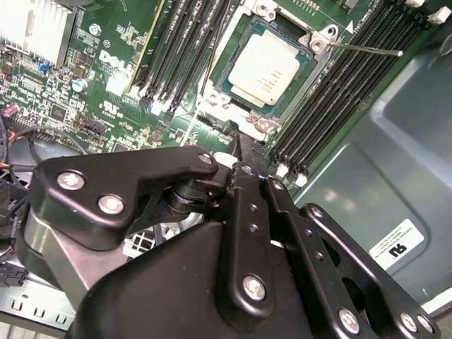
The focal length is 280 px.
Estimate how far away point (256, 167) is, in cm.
13.9
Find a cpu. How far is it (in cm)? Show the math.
Location: (264, 67)
Endpoints: (246, 99), (282, 40)
Apparent size = √((282 − 246)² + (99 − 40)²) = 69 px
Physical size ≈ 4.9 cm
Depth = focal length × physical size ÷ apparent size = 280 × 4.9 ÷ 69 = 19.9 cm
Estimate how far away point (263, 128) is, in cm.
23.0
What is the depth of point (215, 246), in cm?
8.0
